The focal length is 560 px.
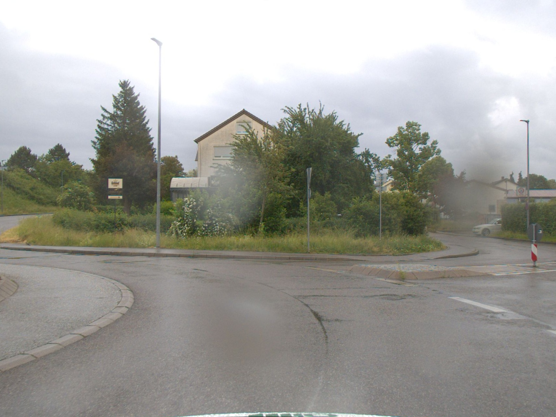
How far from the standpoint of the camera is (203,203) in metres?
26.3

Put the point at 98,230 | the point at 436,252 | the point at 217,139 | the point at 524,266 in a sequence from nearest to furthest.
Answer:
1. the point at 524,266
2. the point at 436,252
3. the point at 98,230
4. the point at 217,139

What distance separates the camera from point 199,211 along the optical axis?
26375 millimetres

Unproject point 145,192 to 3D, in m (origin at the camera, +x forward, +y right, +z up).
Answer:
(53.72, -12.74, 1.47)

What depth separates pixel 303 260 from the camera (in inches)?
727

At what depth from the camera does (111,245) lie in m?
23.3

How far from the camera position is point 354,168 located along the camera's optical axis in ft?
119

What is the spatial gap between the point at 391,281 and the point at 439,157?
195ft

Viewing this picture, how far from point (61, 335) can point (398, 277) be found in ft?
29.9

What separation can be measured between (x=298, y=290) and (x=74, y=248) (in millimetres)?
14643

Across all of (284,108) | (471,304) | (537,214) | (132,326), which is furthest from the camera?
(537,214)

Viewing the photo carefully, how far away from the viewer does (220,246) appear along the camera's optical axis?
73.1 feet

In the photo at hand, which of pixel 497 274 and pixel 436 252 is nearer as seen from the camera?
pixel 497 274

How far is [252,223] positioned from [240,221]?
96.7 inches

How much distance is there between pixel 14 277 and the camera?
11164 millimetres

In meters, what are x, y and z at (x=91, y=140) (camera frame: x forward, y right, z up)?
(78.36, -26.30, 9.06)

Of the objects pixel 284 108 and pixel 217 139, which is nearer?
pixel 284 108

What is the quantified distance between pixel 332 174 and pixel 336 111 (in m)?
4.75

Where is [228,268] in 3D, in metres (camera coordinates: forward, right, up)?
(14.86, -1.30, -1.52)

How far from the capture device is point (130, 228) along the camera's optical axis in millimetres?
24216

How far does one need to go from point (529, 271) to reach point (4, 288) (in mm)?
13453

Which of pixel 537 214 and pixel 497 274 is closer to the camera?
pixel 497 274

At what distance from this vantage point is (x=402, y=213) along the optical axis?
2987 centimetres
